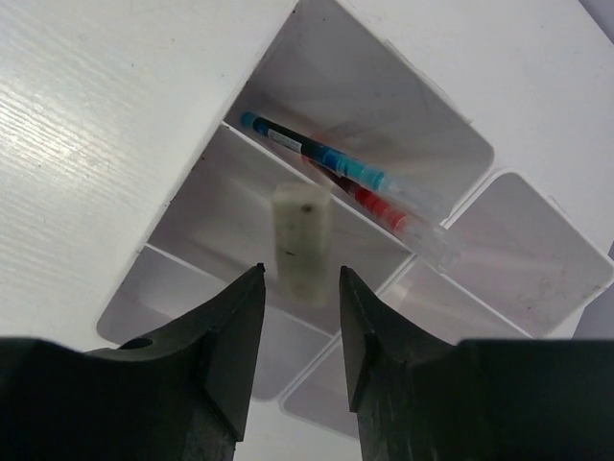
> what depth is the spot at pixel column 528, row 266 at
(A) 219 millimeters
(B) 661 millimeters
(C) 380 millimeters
(A)
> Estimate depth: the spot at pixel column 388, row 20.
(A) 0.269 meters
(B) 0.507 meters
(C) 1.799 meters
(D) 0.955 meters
(A)
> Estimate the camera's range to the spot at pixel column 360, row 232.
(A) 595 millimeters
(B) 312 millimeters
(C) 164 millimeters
(C)
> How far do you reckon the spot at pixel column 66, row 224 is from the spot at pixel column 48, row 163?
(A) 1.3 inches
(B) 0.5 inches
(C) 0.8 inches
(A)
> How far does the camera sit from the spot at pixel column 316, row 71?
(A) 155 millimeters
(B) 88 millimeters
(A)
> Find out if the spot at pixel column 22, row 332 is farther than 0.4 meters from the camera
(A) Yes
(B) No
(B)
